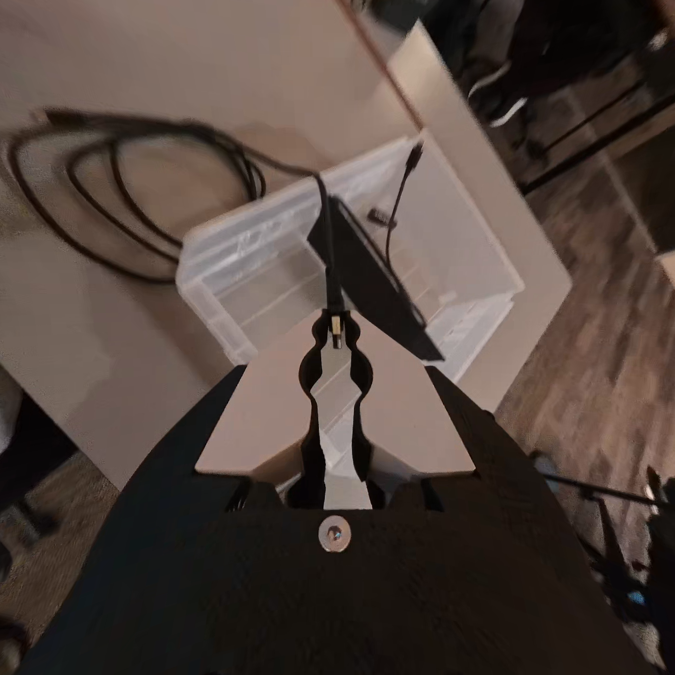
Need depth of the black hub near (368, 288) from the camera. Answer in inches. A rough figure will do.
12 inches
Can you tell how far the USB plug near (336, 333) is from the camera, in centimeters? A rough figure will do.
14 centimeters
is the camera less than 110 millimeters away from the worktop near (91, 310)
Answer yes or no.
No
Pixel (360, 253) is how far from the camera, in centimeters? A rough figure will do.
28 centimeters
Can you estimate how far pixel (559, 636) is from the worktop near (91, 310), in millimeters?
309 millimeters
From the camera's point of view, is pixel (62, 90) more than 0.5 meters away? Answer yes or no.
No
